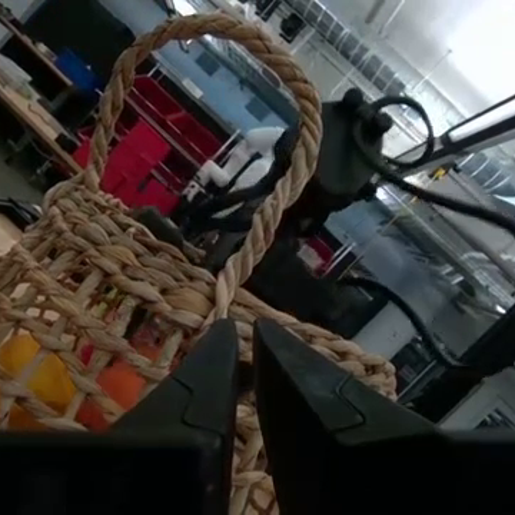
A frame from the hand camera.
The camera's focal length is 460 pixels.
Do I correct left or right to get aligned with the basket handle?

To line up with the basket handle, the gripper must shift left.

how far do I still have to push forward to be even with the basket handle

Looking down the gripper's axis, the fingertips are behind the basket handle by 5.5 inches.

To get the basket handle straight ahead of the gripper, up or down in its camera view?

Judging by the wrist camera, the tool tip reaches alignment with the basket handle by moving up.

